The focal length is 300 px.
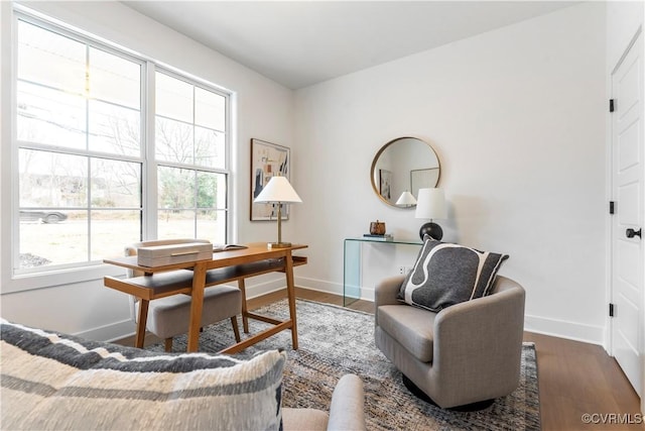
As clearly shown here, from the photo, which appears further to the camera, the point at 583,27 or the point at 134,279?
the point at 583,27

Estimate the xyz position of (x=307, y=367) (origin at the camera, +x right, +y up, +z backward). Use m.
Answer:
(-0.10, -1.00, -1.95)

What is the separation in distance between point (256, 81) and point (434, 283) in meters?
3.18

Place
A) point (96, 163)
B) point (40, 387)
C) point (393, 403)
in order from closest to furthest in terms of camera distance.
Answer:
1. point (40, 387)
2. point (393, 403)
3. point (96, 163)

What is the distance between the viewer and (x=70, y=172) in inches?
89.2

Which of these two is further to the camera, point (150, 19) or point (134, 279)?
point (150, 19)

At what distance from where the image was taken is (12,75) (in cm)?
195

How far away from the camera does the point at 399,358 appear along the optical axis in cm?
173

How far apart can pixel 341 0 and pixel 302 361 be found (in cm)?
278

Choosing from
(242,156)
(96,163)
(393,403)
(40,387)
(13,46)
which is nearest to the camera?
(40,387)

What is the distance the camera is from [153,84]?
2719mm

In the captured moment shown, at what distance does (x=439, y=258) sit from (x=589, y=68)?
7.02 feet

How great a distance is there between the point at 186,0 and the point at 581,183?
356cm

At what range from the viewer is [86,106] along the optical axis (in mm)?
2344

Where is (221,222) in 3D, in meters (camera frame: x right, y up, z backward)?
(-1.17, -0.08, -3.43)

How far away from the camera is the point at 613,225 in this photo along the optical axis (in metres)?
2.24

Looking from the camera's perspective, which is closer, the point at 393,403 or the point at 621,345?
the point at 393,403

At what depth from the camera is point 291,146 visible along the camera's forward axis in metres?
4.23

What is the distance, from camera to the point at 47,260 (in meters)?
2.17

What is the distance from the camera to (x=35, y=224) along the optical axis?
2.10m

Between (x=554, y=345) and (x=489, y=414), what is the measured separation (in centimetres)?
129

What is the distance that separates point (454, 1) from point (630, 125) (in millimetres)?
1570

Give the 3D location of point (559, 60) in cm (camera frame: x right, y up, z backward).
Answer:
(203, 133, -253)
